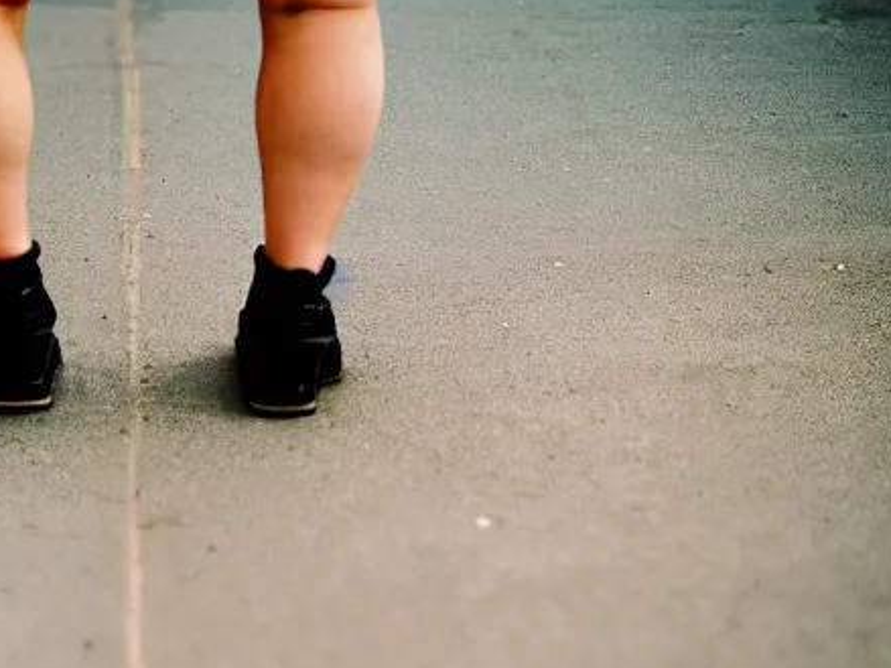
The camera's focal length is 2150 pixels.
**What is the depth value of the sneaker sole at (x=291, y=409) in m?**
2.19

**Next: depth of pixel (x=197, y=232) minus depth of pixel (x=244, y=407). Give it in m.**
0.39

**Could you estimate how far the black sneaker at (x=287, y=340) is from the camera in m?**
2.16

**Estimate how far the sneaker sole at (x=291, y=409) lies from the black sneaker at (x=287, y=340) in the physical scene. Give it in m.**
0.08

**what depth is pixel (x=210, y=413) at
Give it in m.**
2.21

